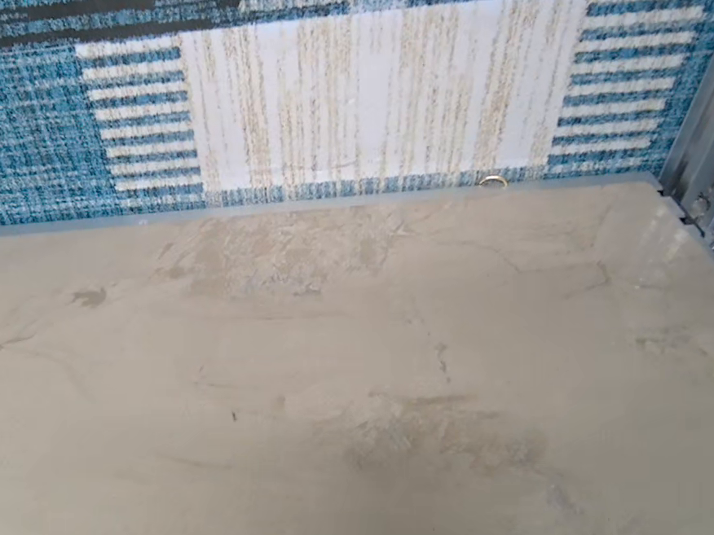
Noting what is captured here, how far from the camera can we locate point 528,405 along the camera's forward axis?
0.284 metres

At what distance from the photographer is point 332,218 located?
38.7cm

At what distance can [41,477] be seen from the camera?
0.774ft

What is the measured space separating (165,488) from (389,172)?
0.281 m

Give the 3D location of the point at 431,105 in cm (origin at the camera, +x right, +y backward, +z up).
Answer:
(4.7, -41.1, 10.5)

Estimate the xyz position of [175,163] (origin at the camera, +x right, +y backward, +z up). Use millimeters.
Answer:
(-140, -407, 74)

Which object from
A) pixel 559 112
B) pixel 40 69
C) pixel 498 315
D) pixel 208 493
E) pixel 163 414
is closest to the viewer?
pixel 208 493

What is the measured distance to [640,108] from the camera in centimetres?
43.4

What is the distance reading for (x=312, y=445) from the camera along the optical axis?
259mm

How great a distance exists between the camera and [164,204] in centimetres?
42.5

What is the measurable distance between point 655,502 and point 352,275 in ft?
0.593

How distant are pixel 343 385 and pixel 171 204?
22.5 centimetres

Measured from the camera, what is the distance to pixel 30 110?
36.5cm

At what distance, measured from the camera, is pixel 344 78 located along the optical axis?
1.280 ft

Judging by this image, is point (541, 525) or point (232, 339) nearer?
point (541, 525)

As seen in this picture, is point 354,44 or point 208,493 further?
point 354,44

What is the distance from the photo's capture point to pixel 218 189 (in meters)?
0.425

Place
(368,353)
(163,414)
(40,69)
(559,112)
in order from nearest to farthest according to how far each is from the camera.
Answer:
1. (163,414)
2. (368,353)
3. (40,69)
4. (559,112)

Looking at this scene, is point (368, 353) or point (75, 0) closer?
point (368, 353)

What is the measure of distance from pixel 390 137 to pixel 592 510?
0.867 ft

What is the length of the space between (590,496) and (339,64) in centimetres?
27.9

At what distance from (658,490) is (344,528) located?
134 millimetres

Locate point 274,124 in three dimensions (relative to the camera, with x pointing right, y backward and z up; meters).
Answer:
(-0.063, -0.402, 0.096)
